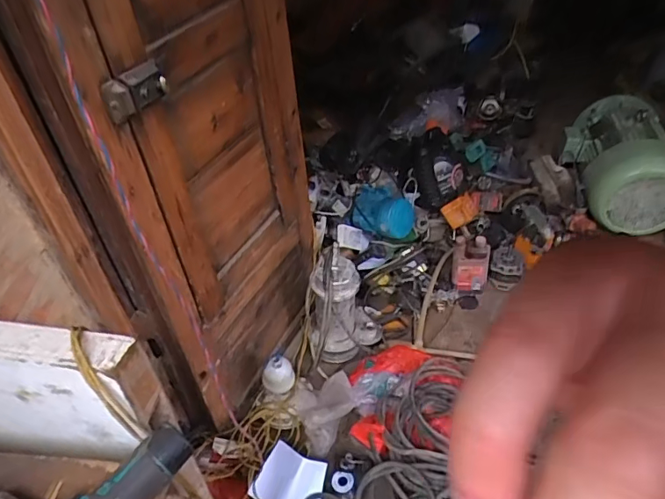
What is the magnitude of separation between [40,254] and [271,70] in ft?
2.288

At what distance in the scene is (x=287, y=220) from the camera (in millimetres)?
1478

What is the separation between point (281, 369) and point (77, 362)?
31.66 inches

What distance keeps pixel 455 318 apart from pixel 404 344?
232mm

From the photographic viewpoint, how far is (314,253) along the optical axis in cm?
169.3

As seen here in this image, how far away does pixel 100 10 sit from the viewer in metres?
0.776

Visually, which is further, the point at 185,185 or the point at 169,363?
the point at 169,363

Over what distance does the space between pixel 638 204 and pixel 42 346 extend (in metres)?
1.921

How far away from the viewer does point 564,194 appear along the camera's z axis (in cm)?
195.6

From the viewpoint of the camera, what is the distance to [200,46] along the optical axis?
100.9 cm

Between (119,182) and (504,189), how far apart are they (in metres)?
1.570

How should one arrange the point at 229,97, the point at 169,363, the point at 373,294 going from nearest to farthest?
the point at 229,97 → the point at 169,363 → the point at 373,294

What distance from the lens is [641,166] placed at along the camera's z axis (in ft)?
5.604

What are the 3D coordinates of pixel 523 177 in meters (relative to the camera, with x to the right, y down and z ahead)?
(0.793, -0.298, 2.050)

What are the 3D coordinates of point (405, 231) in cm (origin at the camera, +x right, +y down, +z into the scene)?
(26.5, -6.6, 179.3)

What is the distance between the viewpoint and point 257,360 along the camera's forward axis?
1.493 m

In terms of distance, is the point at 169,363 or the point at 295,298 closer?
the point at 169,363

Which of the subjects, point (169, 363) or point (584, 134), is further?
point (584, 134)

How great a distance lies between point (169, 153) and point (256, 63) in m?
0.374

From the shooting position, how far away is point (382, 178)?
6.381 feet

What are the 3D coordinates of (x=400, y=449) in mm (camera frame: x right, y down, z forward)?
(177, 522, 1289)

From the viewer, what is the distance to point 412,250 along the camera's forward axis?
179.6 centimetres

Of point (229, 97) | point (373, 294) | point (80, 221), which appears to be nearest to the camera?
point (80, 221)
